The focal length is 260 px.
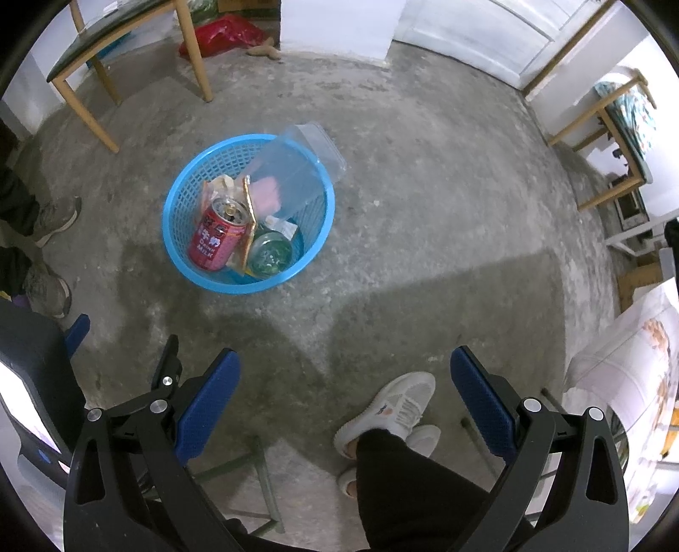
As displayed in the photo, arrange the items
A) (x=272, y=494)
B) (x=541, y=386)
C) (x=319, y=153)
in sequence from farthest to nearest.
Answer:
1. (x=541, y=386)
2. (x=272, y=494)
3. (x=319, y=153)

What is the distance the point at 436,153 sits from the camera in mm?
638

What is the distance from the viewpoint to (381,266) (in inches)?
21.55

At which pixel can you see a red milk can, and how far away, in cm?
(218, 236), 29.2 cm

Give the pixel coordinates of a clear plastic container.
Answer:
(296,169)

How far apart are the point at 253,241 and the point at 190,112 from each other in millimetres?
589

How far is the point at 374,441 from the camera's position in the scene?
0.373m

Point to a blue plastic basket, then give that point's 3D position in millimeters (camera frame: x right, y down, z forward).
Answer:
(183,204), at (-245, -116, 326)

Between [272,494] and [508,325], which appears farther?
[508,325]

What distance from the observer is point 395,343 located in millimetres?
523

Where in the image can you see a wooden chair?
[107,35]

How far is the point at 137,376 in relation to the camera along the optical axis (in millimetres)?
412

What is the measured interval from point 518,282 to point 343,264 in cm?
48.8

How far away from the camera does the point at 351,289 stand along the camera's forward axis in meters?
0.528

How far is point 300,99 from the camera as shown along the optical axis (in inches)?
23.67

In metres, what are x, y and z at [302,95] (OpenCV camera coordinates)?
(-0.124, -0.532, 0.606)

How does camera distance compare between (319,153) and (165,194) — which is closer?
(319,153)

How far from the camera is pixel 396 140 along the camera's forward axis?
62.3 cm

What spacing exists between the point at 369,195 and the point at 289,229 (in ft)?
0.780

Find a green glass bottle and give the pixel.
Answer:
(269, 252)

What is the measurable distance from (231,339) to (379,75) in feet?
2.953

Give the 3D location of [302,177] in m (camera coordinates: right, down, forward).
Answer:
(-0.058, -0.138, 0.326)
